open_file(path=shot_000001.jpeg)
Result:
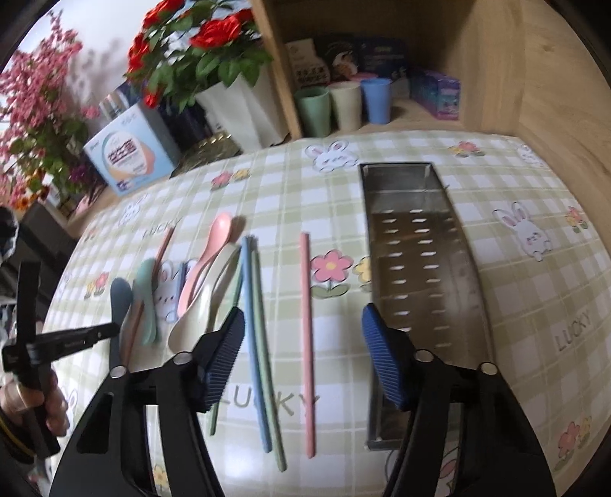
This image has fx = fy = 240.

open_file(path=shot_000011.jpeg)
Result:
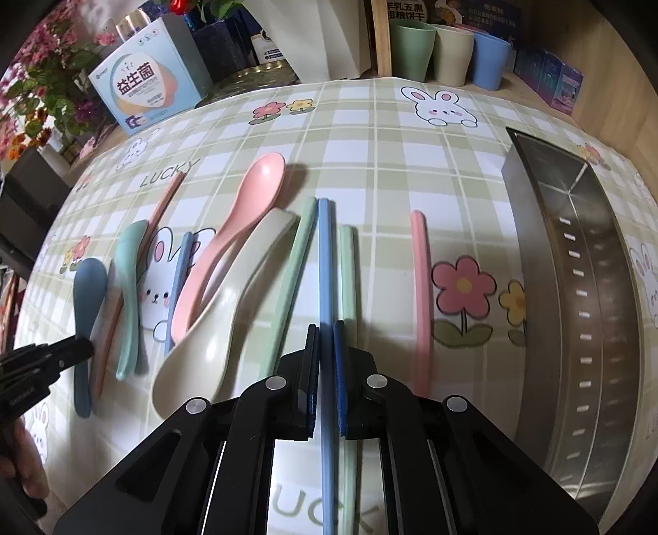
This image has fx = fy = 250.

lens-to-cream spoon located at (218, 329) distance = 13 cm
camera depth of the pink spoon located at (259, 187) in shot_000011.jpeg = 17 cm
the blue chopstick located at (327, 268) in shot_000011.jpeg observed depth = 15 cm
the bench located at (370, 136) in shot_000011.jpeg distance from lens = 20 cm
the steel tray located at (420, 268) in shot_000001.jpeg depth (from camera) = 21 cm
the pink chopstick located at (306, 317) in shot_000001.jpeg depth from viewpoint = 21 cm
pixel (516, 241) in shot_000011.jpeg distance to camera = 14 cm
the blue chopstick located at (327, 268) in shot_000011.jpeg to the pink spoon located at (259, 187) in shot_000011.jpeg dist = 8 cm
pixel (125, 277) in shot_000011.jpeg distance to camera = 16 cm
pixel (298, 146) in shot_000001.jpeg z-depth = 41 cm
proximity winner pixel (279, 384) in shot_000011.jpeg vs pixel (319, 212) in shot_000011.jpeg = pixel (279, 384) in shot_000011.jpeg
